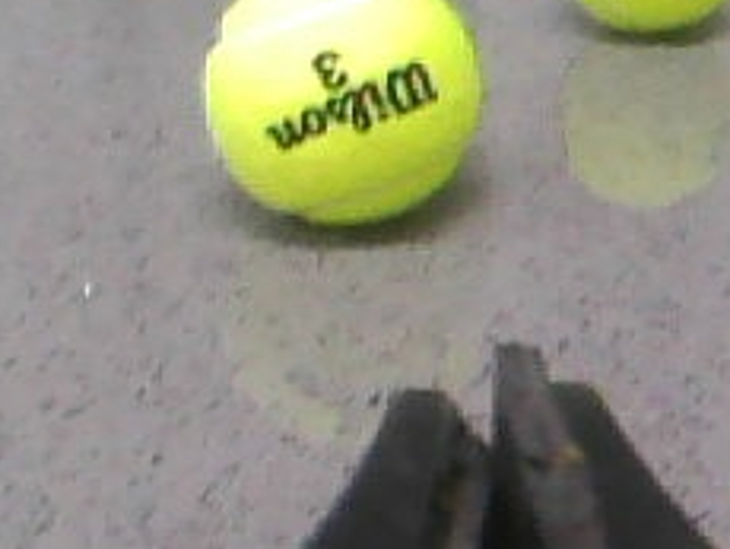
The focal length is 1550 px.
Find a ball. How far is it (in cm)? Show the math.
Position in the image: (341, 90)
Edges: (204, 107), (481, 72)
Apparent span = √((481 − 204)² + (107 − 72)²) = 279 px
Physical span ≈ 7.0 cm
Depth = focal length × physical span ÷ apparent span = 1550 × 7.0 ÷ 279 = 38.9 cm
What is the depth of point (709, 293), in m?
0.36
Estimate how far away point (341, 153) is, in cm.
37.7
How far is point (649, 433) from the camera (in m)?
0.31
